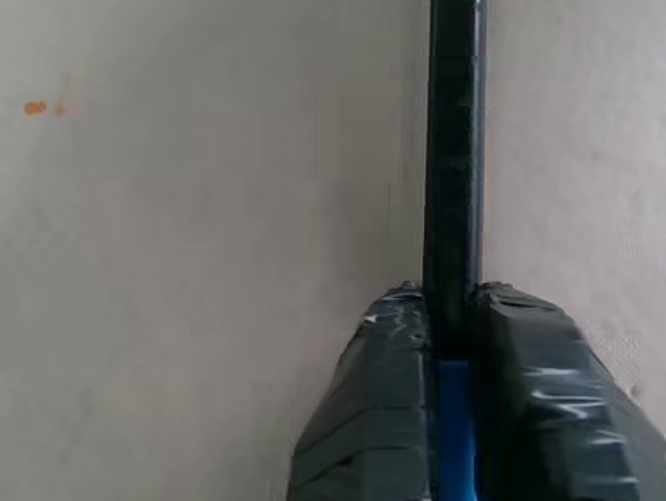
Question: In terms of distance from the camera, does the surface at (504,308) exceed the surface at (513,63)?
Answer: No

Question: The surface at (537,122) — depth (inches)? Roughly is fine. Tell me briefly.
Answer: The camera is 4 inches from the surface at (537,122).

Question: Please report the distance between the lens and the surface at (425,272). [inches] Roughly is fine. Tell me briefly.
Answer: The camera is 4 inches from the surface at (425,272).

